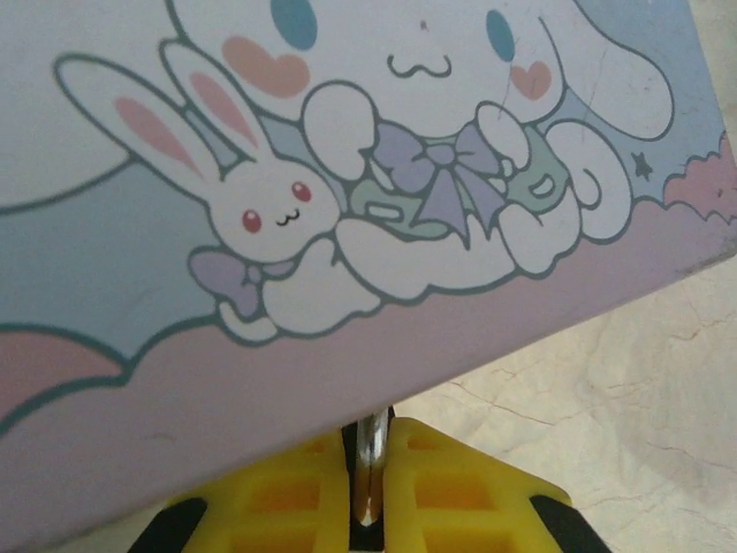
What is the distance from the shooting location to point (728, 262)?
0.249m

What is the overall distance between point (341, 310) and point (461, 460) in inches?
1.58

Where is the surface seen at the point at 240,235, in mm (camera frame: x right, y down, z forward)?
(-12, -4, 43)

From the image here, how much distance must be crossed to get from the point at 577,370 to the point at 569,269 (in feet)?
0.412

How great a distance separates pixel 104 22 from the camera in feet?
0.131

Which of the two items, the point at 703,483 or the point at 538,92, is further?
the point at 703,483

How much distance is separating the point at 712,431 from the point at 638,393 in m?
0.059

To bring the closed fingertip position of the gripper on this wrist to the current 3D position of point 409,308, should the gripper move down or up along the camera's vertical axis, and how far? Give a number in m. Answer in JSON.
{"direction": "up", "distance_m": 0.032}

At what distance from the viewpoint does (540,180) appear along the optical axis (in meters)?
0.066

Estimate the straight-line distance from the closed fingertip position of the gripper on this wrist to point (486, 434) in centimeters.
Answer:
7.0

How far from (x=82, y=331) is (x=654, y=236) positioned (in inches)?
3.40

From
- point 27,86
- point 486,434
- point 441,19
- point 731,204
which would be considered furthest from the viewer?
point 486,434

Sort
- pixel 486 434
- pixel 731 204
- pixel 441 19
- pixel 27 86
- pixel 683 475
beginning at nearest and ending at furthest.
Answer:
pixel 27 86, pixel 441 19, pixel 731 204, pixel 486 434, pixel 683 475

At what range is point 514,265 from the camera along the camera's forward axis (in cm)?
6.1

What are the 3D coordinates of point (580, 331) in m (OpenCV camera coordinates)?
(0.087, 0.021, 0.179)

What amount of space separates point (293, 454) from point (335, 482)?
0.011 meters

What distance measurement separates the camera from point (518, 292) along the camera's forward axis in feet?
0.199

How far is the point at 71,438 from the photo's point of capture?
0.035 meters

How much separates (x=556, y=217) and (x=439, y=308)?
27mm

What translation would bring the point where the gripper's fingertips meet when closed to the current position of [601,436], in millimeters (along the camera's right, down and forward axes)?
(93, 27, 82)

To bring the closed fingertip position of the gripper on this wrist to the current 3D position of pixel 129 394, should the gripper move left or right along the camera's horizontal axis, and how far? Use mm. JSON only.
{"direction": "left", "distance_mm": 20}

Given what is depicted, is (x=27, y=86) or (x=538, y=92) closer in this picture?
(x=27, y=86)

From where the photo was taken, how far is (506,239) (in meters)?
0.061

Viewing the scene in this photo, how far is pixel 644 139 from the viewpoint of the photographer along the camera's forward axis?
0.080 meters

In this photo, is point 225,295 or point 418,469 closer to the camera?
point 225,295

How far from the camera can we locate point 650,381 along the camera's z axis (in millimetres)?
196

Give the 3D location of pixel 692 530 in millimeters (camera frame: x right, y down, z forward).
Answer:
(142, 109, 193)
